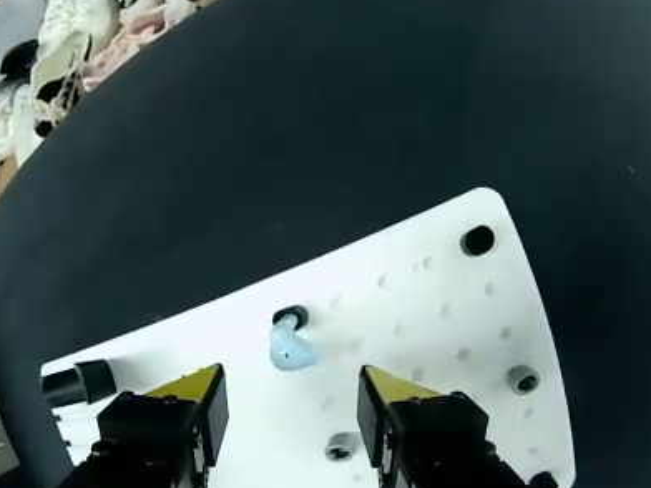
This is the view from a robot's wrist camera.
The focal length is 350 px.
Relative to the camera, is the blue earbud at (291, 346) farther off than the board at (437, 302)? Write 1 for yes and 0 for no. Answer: 0
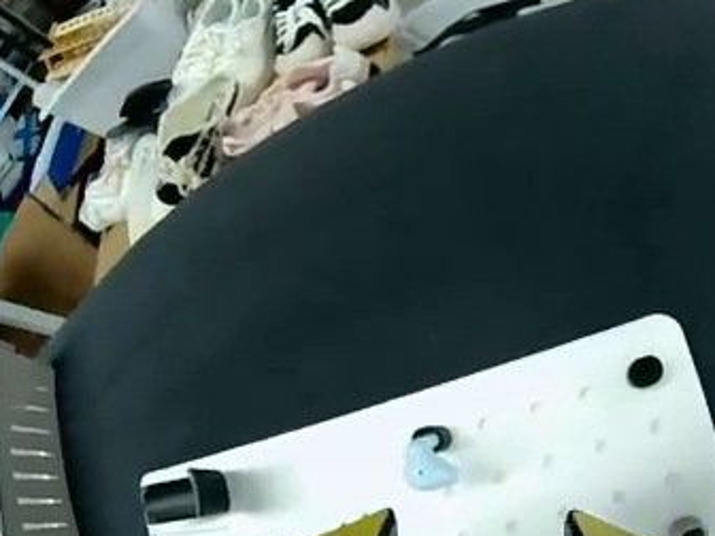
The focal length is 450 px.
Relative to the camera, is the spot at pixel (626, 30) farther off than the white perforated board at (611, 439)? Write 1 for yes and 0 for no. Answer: 1
